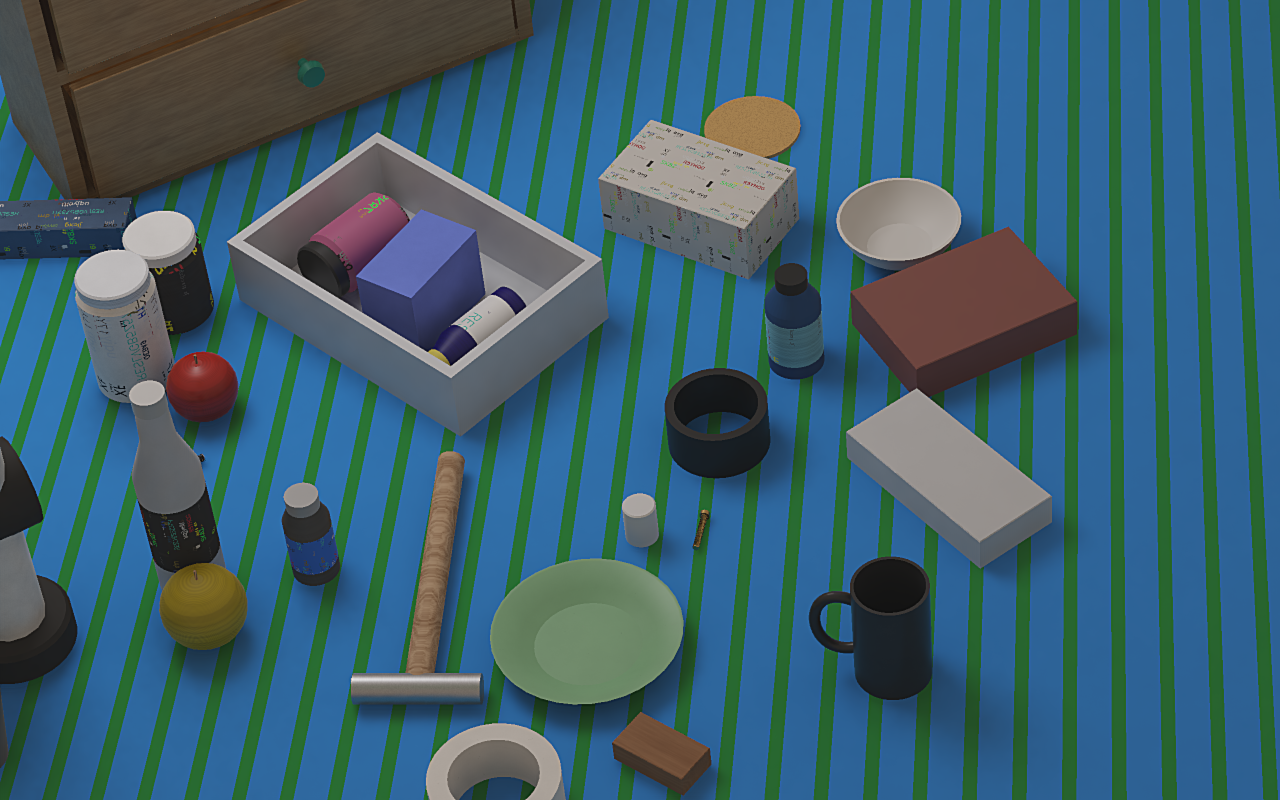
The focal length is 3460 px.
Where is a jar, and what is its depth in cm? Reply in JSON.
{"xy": [173, 267], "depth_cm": 323.7}
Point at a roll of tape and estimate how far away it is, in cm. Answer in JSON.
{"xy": [712, 399], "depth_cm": 315.2}
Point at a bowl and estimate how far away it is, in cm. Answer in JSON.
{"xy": [898, 222], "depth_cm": 332.1}
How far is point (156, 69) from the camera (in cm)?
335.0
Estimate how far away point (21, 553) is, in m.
2.937
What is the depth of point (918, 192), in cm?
331.4
